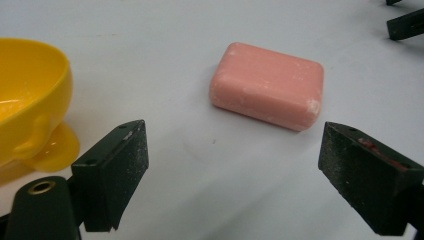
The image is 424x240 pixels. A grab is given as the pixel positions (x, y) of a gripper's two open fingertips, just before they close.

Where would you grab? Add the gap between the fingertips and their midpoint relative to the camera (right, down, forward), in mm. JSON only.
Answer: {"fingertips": [[202, 90], [318, 132]], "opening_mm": 90, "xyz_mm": [34, -7, 161]}

